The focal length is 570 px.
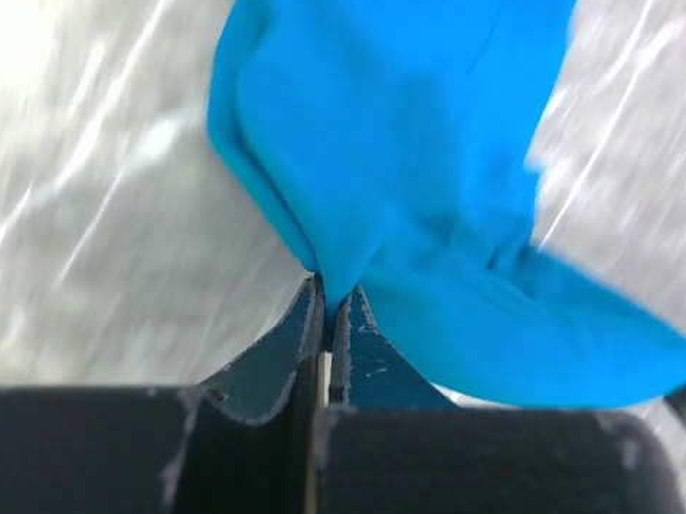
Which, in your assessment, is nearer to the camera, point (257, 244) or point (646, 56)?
point (257, 244)

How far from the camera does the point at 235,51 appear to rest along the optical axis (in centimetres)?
26.6

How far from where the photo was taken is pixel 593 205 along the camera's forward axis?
42.2 centimetres

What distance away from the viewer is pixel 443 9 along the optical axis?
31.2 cm

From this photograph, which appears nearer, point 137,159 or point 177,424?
point 177,424

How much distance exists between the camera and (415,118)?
0.927 feet

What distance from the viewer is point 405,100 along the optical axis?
28.3cm

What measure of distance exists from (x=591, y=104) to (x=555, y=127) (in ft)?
0.132

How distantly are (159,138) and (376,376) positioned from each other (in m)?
0.214

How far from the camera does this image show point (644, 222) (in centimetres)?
45.8

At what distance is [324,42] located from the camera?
0.901ft

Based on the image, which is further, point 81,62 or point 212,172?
point 212,172

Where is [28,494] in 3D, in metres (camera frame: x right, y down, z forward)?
(-0.017, 0.013, 0.031)

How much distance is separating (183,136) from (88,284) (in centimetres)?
8.2

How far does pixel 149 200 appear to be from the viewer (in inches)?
10.60

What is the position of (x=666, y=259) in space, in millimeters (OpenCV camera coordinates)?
(283, 3, 483)

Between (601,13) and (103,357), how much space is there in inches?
15.29

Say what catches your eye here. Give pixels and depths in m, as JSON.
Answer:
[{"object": "teal-blue t-shirt", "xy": [405, 108], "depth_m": 0.282}]
